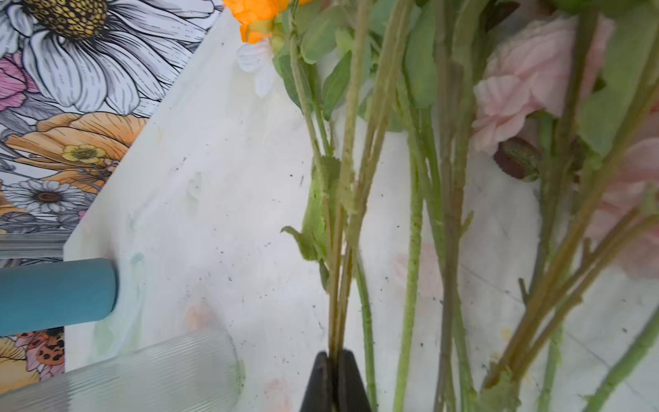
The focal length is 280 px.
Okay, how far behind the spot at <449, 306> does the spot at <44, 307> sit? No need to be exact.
241 mm
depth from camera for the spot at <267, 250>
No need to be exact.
271 mm
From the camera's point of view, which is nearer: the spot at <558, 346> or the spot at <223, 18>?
the spot at <558, 346>
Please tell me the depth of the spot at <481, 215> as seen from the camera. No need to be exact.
164 mm
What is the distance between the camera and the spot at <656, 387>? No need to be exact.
118 mm
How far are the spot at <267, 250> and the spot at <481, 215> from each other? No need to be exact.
189 mm
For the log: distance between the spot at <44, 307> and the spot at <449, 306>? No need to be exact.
543 mm
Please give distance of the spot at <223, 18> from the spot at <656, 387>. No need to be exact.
471 mm
